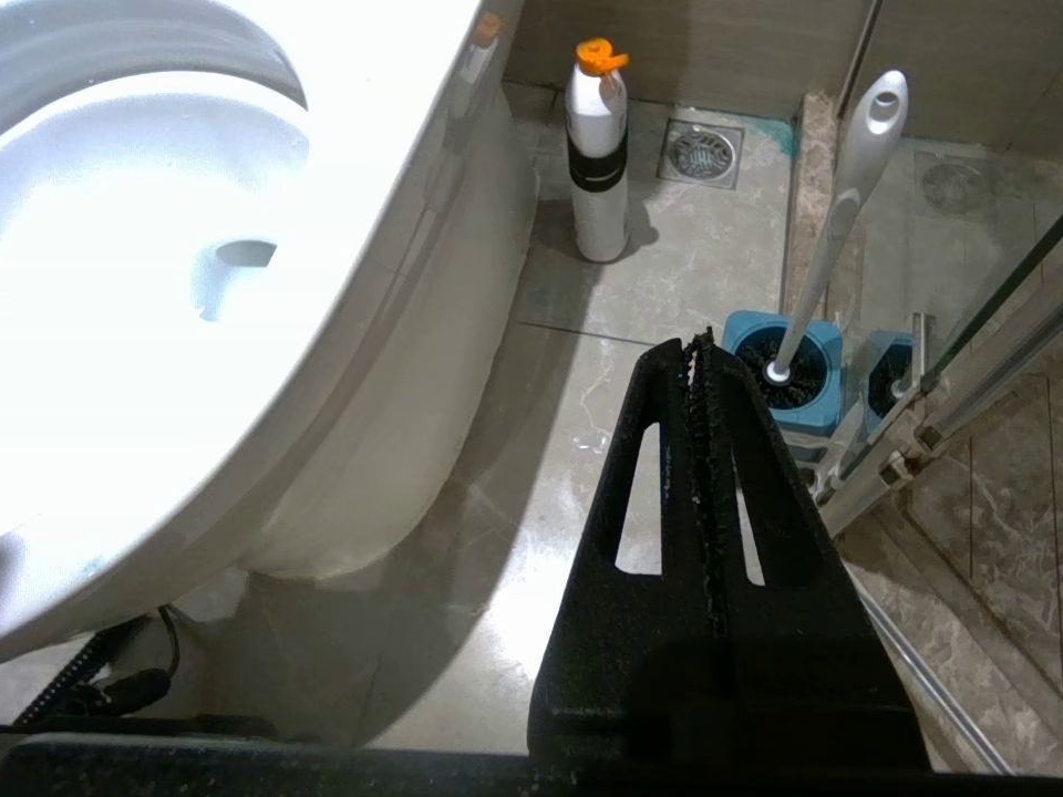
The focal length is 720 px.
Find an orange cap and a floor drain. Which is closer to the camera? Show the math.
Orange cap: pixel (596, 58), depth ≈ 58.6 cm
Floor drain: pixel (700, 154), depth ≈ 89.2 cm
Depths: 58.6 < 89.2
Closer to the camera: orange cap
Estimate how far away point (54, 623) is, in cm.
30.4
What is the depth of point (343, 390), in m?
0.41
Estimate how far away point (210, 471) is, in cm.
31.5
